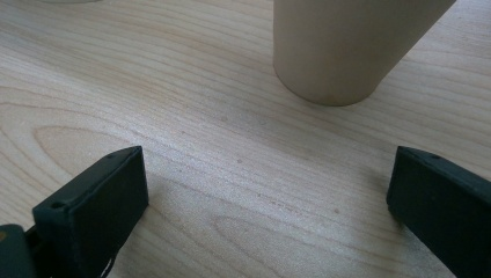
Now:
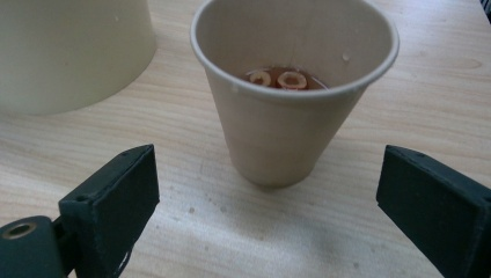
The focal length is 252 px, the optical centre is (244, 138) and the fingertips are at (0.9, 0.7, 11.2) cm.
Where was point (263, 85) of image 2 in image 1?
out of view
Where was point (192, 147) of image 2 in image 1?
[229, 52]
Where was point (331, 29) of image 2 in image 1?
out of view
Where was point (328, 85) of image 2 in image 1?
out of view
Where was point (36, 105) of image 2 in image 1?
out of view
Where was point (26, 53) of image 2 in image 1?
out of view
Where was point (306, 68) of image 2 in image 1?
out of view
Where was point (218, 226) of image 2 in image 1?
[255, 138]
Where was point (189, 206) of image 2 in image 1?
[222, 115]
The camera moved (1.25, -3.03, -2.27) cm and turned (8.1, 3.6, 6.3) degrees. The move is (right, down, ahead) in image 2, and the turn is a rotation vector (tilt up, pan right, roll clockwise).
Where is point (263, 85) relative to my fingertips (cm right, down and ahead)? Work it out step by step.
In image 1: out of view, so can't triangulate
Depth: about 14.2 cm
Right of the camera = (x - centre x) * depth / focal length = (263 - 244) * 14.2 / 252 = 1.1 cm
Down from the camera = (y - centre y) * depth / focal length = (85 - 138) * 14.2 / 252 = -3.0 cm
From the fingertips = (right, down, depth) - fingertips = (1.1, -3.0, 14.2) - (0.9, 0.7, 11.2) = (0.2, -3.7, 3.0) cm
Between the fingers? no
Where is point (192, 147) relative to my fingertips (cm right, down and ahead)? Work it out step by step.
In image 1: (229, 52)
Lens distortion: small
Corrected for the turn = (229, 52) rotated by (-8.1, -3.6, -6.3) degrees = (207, 93)
Shift in y = 93 - 147 = -54 px
Pixels from centre = 93 - 138 = -45 px
Depth = (focal length * move down - pixels from centre * move ahead) / shift = (252 * (-3.03) - (-45) * (-2.27)) / (-54) = (-763.56 - 102.15) / (-54) = -865.71 / (-54) = 16.0 cm
Right of the camera = (x - centre x) * depth / focal length = (192 - 244) * 16.0 / 252 = -3.3 cm
Down from the camera = (y - centre y) * depth / focal length = (147 - 138) * 16.0 / 252 = 0.6 cm
From the fingertips = (right, down, depth) - fingertips = (-3.3, 0.6, 16.0) - (0.9, 0.7, 11.2) = (-4.2, -0.1, 4.8) cm
Between the fingers? no
